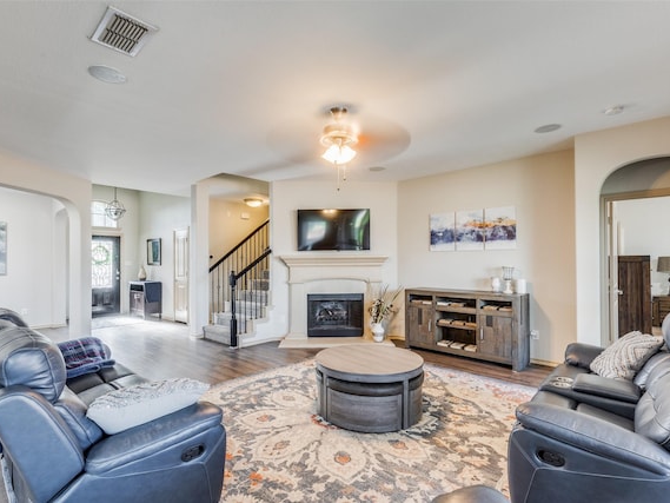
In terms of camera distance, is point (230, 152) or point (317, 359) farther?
point (230, 152)

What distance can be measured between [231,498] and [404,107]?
3.18 meters

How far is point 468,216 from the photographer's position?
5327mm

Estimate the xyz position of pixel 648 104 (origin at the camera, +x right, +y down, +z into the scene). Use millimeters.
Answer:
(2750, -1292, 3093)

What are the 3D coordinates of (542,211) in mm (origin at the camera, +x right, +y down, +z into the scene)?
(2738, -528, 4642)

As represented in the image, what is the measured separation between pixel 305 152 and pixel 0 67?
2.80 m

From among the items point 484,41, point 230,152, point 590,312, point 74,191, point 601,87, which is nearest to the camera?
point 484,41

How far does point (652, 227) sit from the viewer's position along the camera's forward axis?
6.08 metres

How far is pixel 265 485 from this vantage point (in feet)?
6.90

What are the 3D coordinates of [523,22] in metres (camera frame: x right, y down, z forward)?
(1.09, -1.33, 2.04)

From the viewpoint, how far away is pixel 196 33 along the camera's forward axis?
2.09 m

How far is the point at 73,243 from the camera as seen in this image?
559 cm

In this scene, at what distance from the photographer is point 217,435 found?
1.69 meters

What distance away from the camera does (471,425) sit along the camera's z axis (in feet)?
9.36

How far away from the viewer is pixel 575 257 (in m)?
4.13

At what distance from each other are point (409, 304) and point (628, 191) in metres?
2.96

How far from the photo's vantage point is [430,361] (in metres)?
4.69

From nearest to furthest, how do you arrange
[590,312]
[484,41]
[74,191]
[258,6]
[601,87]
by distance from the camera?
[258,6]
[484,41]
[601,87]
[590,312]
[74,191]

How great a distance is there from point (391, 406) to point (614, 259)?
3.31 m

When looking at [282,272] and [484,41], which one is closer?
[484,41]

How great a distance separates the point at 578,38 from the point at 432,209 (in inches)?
141

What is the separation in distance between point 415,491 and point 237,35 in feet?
9.59

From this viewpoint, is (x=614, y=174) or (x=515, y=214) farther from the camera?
(x=515, y=214)
